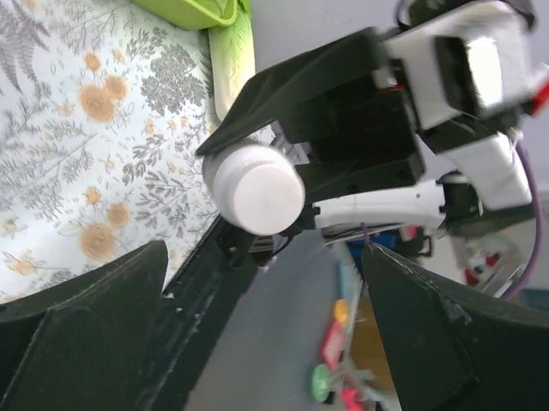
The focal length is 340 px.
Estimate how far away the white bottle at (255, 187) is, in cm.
18.8
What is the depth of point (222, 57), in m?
0.582
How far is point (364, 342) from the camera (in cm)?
215.9
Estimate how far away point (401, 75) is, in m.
0.201
